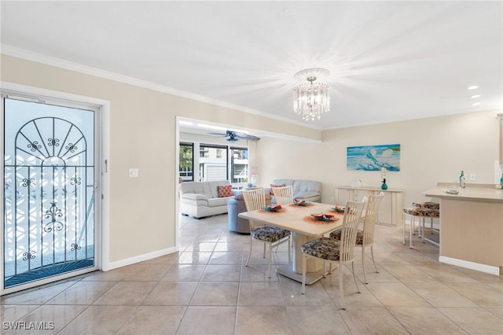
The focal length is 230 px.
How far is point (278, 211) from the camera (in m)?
2.986
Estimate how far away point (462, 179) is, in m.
4.188
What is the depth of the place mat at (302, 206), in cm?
343.4
